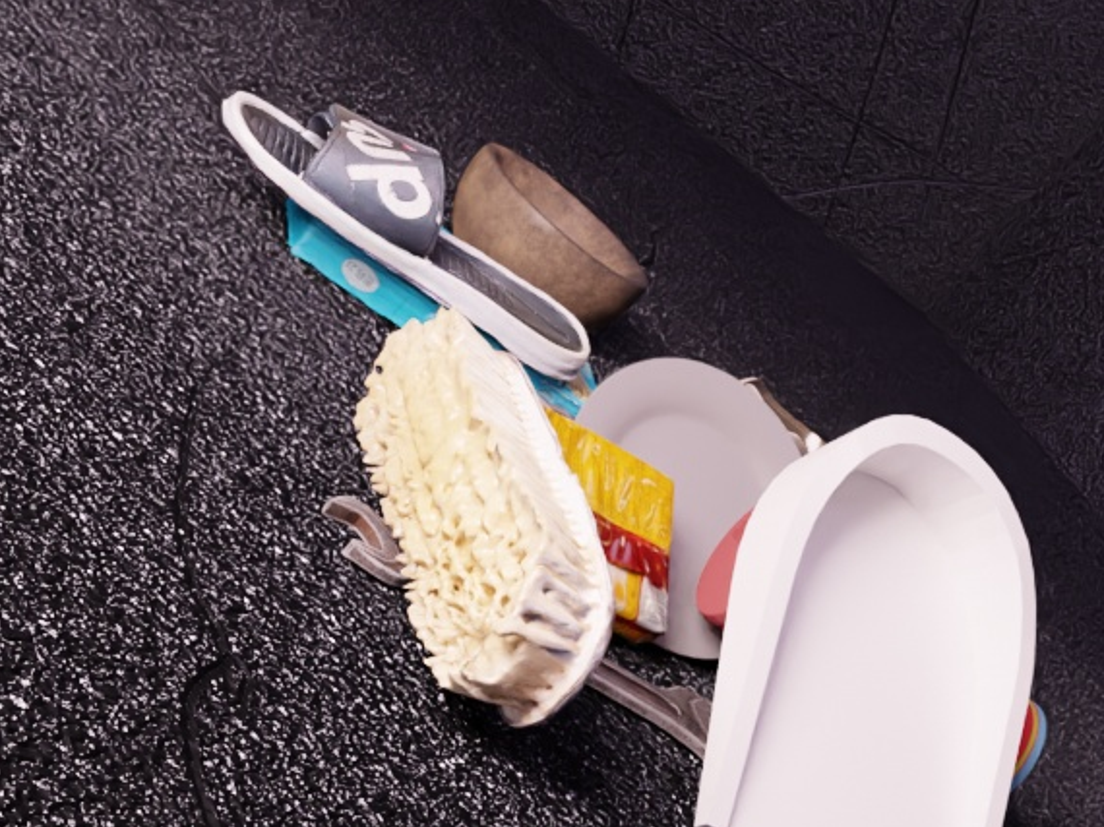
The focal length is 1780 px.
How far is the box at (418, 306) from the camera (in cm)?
117.2
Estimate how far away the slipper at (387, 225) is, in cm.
107.8
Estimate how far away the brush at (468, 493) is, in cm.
80.8
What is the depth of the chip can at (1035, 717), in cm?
103.7
